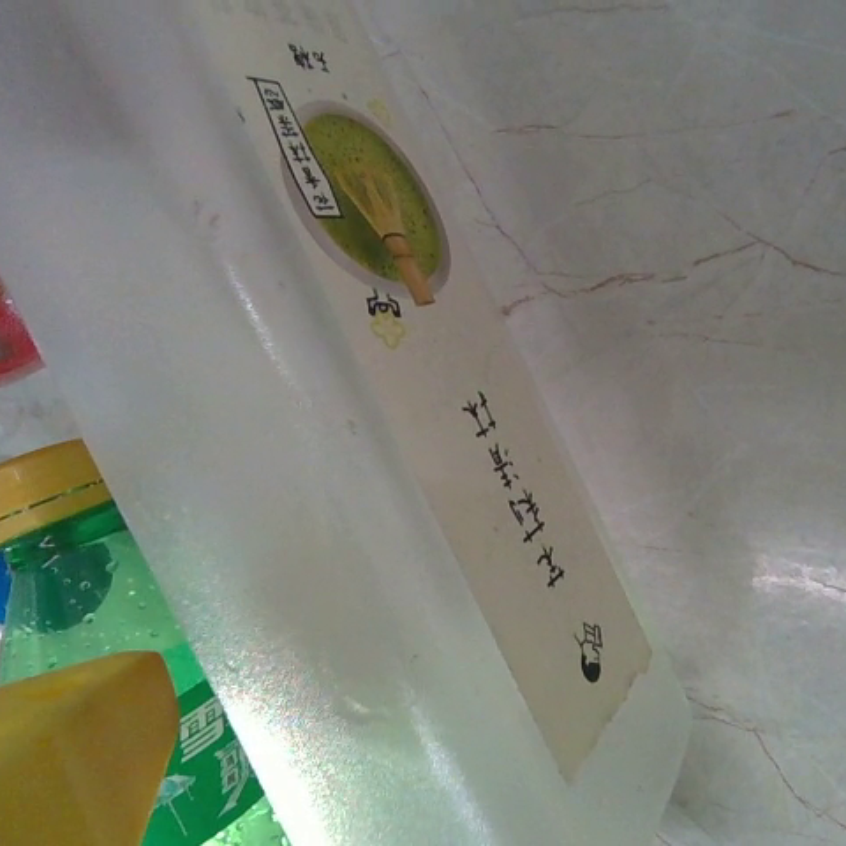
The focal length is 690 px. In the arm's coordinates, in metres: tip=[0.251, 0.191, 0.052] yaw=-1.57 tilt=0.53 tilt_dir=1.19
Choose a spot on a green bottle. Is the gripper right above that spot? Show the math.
Green bottle: at (87, 600)
Going straight down, the gripper lands at: (515, 686)
Gap right in the picture ≈ -0.114 m
Gap up in the picture ≈ -0.020 m, after correcting for the viewing angle (in raw pixels, the point is above the landing spot)
Picture right, in the arm's axes = (cos(yaw), sin(yaw)) = (cos(-1.57), sin(-1.57)) = (0.001, -1.000)
Picture up, in the arm's axes = (-sin(yaw), cos(yaw)) = (1.000, 0.001)
Move = gap right * picture right + gap up * picture up = -0.114 * (0.001, -1.000) + (-0.020) * (1.000, 0.001) = (-0.020, 0.114) m
New position = tip + move = (0.251, 0.191) + (-0.020, 0.114) = (0.231, 0.305) m
Distance to move = sqrt((-0.020)^2 + 0.114^2) = 0.116 m
Lined up (within 0.02 m)? 0.116 >= 0.02, so no
